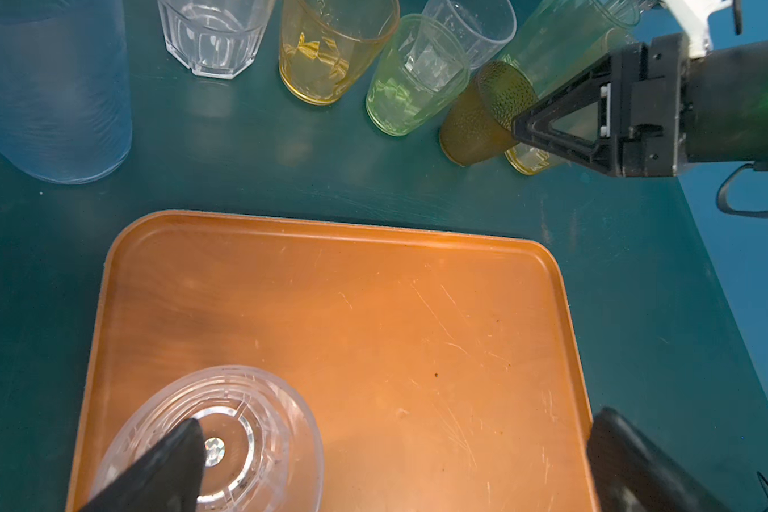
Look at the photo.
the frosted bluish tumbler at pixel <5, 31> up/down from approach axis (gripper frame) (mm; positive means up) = 81
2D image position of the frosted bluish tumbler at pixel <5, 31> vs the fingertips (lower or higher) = higher
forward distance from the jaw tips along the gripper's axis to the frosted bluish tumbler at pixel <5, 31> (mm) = 75
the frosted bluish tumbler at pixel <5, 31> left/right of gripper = left
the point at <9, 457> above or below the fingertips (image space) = below
